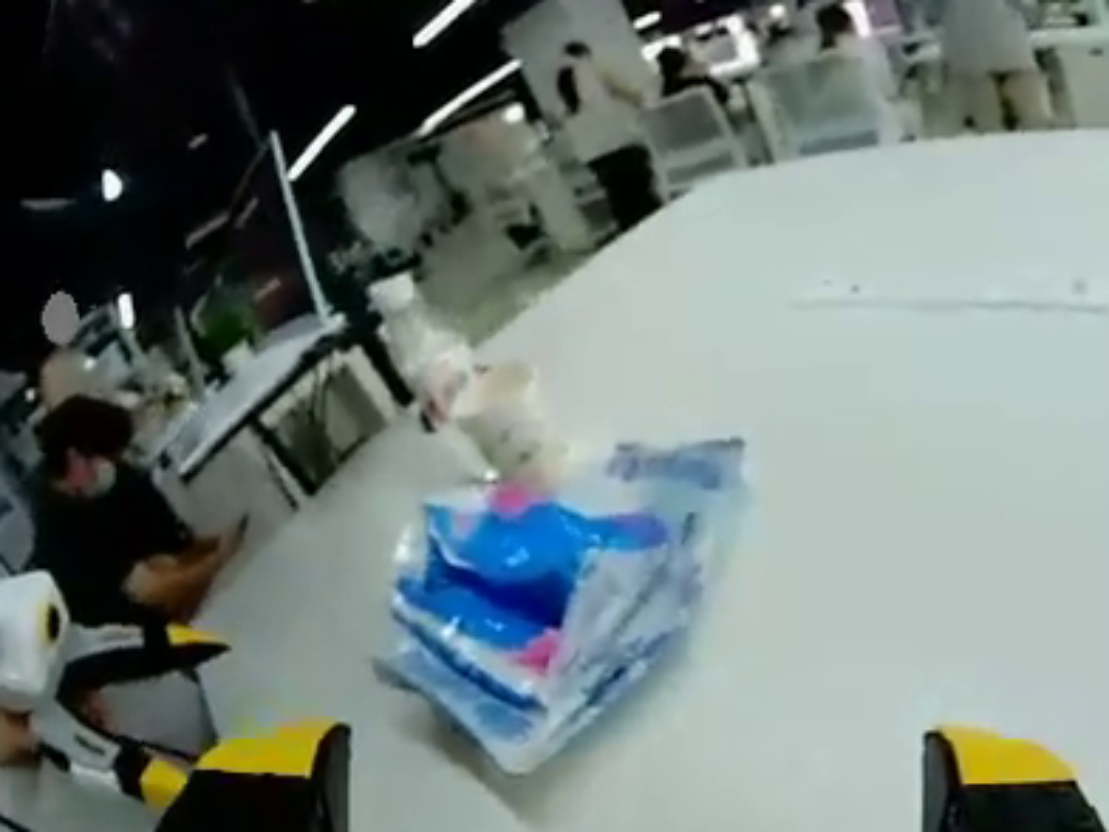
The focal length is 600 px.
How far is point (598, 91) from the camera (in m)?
2.927
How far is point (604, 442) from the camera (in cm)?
45.7
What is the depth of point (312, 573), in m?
0.495
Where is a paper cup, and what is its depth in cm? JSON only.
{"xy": [496, 408], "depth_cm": 38.6}
